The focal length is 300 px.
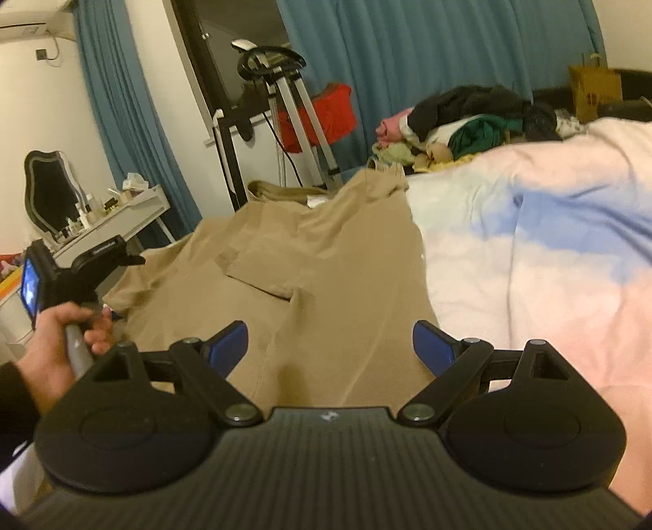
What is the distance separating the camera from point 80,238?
978 millimetres

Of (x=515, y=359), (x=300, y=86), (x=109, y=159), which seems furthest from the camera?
(x=109, y=159)

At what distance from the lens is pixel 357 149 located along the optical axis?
1378mm

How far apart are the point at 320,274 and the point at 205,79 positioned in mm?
1762

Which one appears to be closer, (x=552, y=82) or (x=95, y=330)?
(x=95, y=330)

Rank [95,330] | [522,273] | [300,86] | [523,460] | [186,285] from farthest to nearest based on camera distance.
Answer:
[300,86]
[186,285]
[95,330]
[522,273]
[523,460]

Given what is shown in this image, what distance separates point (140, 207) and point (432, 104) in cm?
146.7

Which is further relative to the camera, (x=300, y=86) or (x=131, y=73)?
(x=131, y=73)

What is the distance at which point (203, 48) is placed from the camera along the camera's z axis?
4.566 feet

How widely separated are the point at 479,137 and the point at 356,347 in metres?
0.990

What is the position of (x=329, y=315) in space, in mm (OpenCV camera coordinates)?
(-2, 48, 235)

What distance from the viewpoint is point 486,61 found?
3.693ft

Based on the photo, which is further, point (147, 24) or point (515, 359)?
point (147, 24)

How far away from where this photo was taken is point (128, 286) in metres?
0.418

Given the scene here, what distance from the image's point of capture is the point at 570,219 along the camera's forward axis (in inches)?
10.07

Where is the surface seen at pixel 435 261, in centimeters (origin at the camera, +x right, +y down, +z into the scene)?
(10.1, 0.7, 28.6)

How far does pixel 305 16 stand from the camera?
3.612 feet

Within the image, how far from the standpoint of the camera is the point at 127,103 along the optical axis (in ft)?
4.397

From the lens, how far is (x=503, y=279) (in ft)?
0.766

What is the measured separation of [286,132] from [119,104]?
1255 millimetres

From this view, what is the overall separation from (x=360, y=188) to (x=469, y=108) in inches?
31.69

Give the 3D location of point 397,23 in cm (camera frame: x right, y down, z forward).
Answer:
(31.2, -108.7, 110.7)

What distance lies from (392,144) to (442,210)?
0.925 meters
